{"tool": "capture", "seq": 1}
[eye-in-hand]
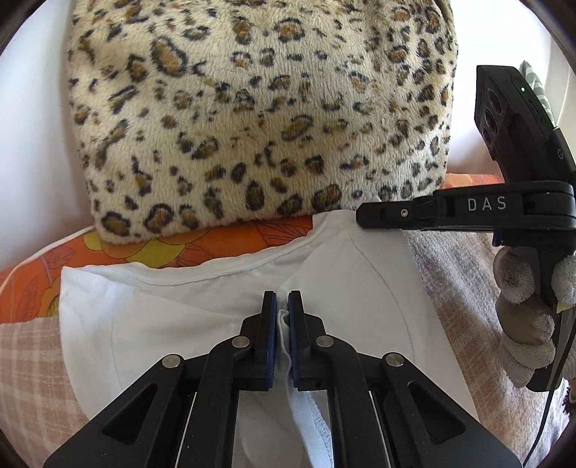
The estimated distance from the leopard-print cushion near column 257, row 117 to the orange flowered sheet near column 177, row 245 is 0.105 m.
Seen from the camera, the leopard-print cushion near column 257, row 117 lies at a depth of 0.133 m.
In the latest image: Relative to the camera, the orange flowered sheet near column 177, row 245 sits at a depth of 0.151 m.
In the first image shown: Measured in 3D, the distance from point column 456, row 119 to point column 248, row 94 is 0.448 m.
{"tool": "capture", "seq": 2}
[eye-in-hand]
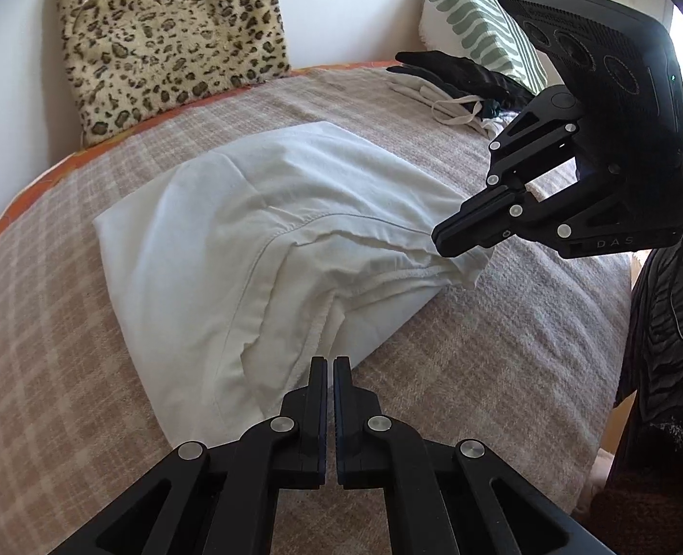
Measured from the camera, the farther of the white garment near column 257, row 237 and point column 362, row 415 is the white garment near column 257, row 237.
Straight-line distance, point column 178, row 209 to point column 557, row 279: 0.277 m.
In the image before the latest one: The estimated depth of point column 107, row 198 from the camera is 0.121 m.
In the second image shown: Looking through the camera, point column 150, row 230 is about 0.153 m away.
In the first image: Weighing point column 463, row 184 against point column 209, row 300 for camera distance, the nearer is point column 209, row 300.
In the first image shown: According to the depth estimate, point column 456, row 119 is 0.323 m from the camera.
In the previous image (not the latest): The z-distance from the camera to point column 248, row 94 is 0.124 m.
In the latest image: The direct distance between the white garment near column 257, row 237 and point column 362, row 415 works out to 0.108 m.
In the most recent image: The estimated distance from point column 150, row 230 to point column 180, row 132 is 0.207 m.
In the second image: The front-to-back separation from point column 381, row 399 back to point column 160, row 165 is 0.103 m.
